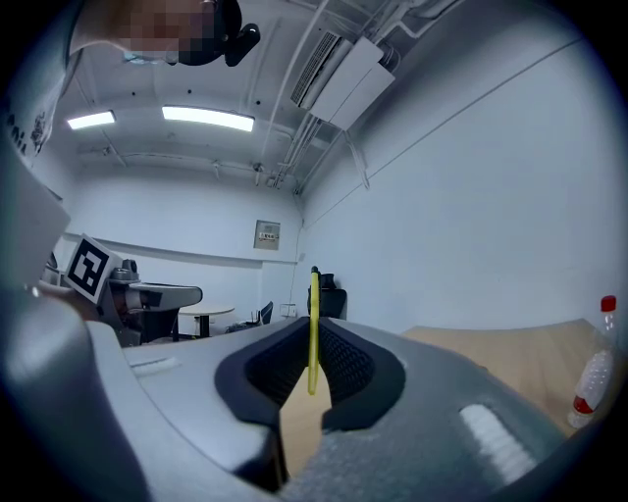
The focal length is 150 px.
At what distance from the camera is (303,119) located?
5.130ft

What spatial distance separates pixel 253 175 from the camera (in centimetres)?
252.8

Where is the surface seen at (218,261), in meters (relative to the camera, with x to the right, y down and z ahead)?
(-1.630, 0.262, 2.238)

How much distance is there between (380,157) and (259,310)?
9.159ft

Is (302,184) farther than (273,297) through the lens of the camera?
Yes

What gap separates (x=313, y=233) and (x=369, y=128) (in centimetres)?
170.6

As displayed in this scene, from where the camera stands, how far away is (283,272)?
2639 millimetres

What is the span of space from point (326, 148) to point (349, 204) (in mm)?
1180

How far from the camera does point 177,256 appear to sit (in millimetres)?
1928

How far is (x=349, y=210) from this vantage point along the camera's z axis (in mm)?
1653

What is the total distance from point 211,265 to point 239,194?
1371mm

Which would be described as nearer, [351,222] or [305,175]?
[351,222]

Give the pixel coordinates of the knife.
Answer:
(312, 325)

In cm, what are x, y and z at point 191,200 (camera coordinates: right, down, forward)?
(-215.4, -79.7, 209.3)

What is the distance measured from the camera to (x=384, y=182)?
4.006ft

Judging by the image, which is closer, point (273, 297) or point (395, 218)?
point (395, 218)

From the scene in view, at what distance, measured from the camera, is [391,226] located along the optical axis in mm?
1137

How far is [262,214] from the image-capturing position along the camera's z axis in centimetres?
265.2
